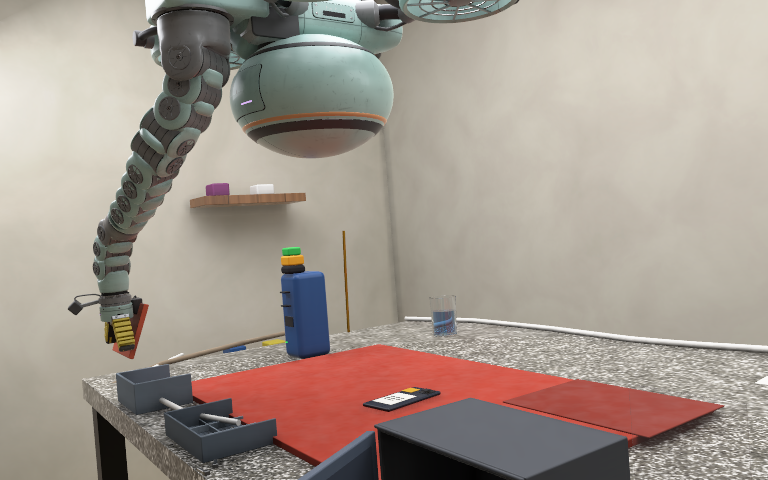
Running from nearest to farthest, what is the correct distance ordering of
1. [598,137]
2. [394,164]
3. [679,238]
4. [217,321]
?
[679,238], [598,137], [217,321], [394,164]

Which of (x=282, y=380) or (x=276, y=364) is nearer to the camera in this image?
(x=282, y=380)

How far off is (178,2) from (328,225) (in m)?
2.327

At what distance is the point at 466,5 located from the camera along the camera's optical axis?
127.4cm

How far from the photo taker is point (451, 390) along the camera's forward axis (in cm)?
139.9

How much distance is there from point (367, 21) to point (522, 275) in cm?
175.0

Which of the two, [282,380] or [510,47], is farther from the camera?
[510,47]

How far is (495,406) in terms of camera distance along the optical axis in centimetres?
74.2

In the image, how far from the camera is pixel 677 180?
2241 millimetres

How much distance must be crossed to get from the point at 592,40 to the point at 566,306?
1063 millimetres

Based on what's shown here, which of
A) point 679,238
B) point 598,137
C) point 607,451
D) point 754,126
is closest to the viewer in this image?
point 607,451

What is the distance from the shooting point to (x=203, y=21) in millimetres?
1164

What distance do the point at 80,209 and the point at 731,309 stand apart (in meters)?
2.542

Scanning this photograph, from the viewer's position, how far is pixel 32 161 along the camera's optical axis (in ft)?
8.715

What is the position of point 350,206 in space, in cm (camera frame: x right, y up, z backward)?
(-18.3, 18.3, -352.2)

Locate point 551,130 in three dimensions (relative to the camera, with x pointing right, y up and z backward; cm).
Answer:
(69.5, 45.4, -267.7)

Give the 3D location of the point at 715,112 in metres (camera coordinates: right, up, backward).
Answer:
(1.087, 0.418, -2.116)

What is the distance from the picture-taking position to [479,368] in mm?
1589

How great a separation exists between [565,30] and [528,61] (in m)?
0.216

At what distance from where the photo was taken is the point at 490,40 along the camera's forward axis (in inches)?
115.23

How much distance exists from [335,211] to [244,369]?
1.690 meters

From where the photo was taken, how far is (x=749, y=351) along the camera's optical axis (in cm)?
158.8
